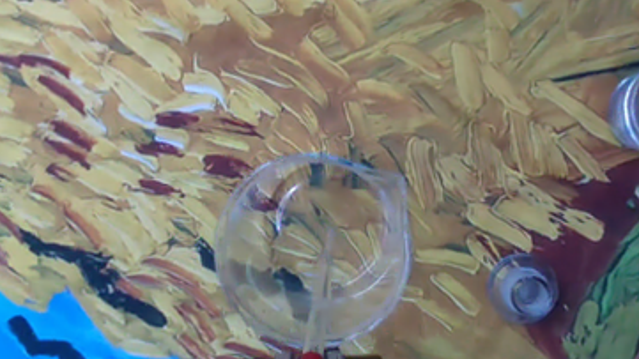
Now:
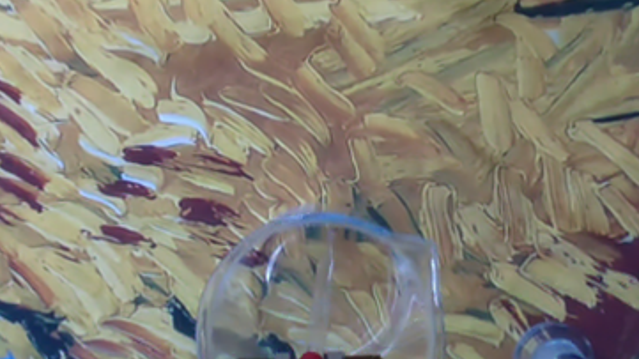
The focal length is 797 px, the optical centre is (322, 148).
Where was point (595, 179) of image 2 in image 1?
[555, 130]
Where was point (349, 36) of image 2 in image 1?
[342, 14]
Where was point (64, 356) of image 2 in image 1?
[112, 289]
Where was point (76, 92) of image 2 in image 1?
[115, 68]
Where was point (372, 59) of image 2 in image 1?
[362, 33]
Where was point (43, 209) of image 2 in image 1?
[91, 167]
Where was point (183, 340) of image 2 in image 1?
[209, 274]
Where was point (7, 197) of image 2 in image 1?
[61, 157]
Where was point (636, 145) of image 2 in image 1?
[589, 100]
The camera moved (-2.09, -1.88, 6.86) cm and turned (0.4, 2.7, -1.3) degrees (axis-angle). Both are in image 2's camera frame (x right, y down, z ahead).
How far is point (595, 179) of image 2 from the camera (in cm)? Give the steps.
Match in image 1: (555, 130)
Lens distortion: small
With the camera's turn undone = (555, 130) rotated by (-0.4, -2.7, 1.3) degrees = (515, 141)
Disparity in x = 515 − 595 = -80 px
Pixels from centre = 515 − 322 = 193 px
Depth = (focal length × move right − pixels from centre × move ahead) ÷ disparity = (797 × (-2.09) − 193 × 6.86) ÷ (-80) = (-1665.73 − 1323.98) ÷ (-80) = -2989.71 ÷ (-80) = 37.4 cm
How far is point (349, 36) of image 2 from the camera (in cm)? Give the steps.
Match in image 1: (342, 14)
Lens distortion: small
With the camera's turn undone = (342, 14) rotated by (-0.4, -2.7, 1.3) degrees = (307, 20)
Disparity in x = 307 − 349 = -42 px
Pixels from centre = 307 − 322 = -15 px
Depth = (focal length × move right − pixels from centre × move ahead) ÷ disparity = (797 × (-2.09) − (-15) × 6.86) ÷ (-42) = (-1665.73 − (-102.9)) ÷ (-42) = -1562.83 ÷ (-42) = 37.2 cm
